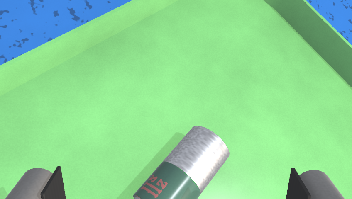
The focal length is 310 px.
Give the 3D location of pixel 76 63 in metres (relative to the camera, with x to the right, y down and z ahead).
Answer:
(-0.061, -0.022, 0.188)

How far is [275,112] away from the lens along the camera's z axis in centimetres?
20.8

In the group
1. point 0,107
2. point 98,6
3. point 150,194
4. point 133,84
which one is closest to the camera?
point 150,194

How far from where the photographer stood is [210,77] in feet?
0.68

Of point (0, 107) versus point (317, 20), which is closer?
point (0, 107)

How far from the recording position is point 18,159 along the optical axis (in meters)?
0.16

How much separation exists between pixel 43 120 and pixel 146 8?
9.6 cm

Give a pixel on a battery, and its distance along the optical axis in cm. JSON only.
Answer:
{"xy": [186, 167], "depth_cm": 15.2}

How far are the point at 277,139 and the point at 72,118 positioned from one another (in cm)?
12.8

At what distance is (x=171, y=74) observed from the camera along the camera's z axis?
201 mm

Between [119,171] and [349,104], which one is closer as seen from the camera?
[119,171]

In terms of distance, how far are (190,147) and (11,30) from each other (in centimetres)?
13.2

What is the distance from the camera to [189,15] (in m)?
0.22

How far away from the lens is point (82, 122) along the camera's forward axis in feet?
0.57

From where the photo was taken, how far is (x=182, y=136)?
18.5 cm

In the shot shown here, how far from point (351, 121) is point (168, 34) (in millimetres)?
145

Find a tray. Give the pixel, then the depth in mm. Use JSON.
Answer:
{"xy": [176, 83], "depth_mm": 199}

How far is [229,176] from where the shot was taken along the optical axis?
0.600 ft

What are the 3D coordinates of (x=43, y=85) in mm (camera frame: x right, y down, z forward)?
(-77, -8, 177)
